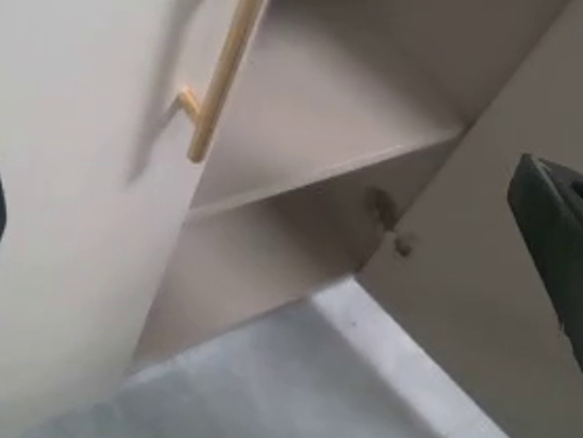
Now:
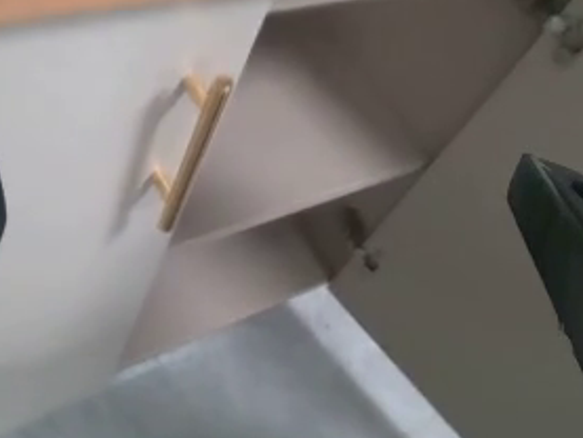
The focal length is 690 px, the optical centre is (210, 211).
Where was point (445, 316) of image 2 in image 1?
[488, 300]
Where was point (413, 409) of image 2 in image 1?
[451, 410]
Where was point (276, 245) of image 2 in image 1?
[299, 226]
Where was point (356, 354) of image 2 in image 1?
[387, 353]
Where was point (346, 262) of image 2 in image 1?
[375, 248]
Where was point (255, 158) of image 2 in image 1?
[282, 122]
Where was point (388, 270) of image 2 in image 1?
[421, 257]
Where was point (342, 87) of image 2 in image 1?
[369, 52]
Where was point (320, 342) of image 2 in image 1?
[349, 340]
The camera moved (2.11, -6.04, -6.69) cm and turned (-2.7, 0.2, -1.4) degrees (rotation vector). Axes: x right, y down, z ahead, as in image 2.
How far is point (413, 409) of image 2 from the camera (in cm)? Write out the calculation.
In image 1: (451, 410)
Lens distortion: small
Without the rotation = (451, 410) rotated by (2.7, -0.2, 1.4) degrees = (441, 381)
Disparity in x = 441 − 413 = 28 px
Pixels from centre = 441 − 210 = 231 px
Depth = (focal length × move right − pixels from centre × move ahead) / disparity = (690 × 2.11 − 231 × (-6.69)) / 28 = (1455.9 − (-1545.39)) / 28 = 3001.29 / 28 = 107.2 cm
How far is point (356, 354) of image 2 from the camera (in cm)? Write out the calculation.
In image 1: (387, 353)
Lens distortion: small
Without the rotation = (387, 353) rotated by (2.7, -0.2, 1.4) degrees = (380, 323)
Disparity in y = 323 − 354 = -31 px
Pixels from centre = 323 − 211 = 112 px
Depth = (focal length × move down − pixels from centre × move ahead) / disparity = (690 × (-6.04) − 112 × (-6.69)) / (-31) = (-4167.6 − (-749.28)) / (-31) = -3418.32 / (-31) = 110.3 cm
